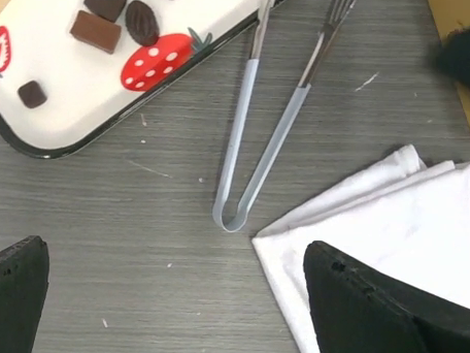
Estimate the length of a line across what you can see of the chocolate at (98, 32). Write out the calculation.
Real span ≈ 3.6 cm
Endpoints: (75, 22), (117, 40)
Apparent span = √((117 - 75)² + (40 - 22)²) = 46 px
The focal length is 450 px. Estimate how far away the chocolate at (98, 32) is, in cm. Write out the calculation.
Distance = focal length · real span / apparent span = 450 · 3.6 / 46 = 35.2 cm
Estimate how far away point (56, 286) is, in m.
0.36
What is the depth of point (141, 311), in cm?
36.1
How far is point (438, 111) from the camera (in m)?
0.37
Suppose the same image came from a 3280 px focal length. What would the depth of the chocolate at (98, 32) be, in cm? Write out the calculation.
Distance = focal length · real span / apparent span = 3280 · 3.6 / 46 = 256.7 cm
